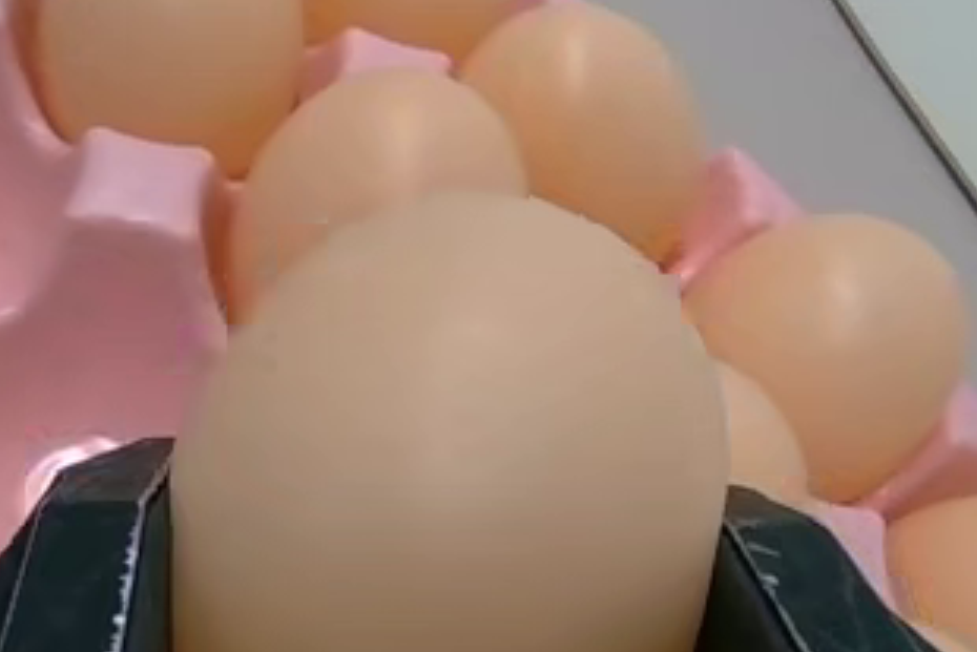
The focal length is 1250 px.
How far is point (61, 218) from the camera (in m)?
0.161
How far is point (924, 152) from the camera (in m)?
0.267
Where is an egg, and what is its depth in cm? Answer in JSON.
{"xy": [445, 524], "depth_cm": 7.3}
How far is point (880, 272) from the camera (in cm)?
17.6
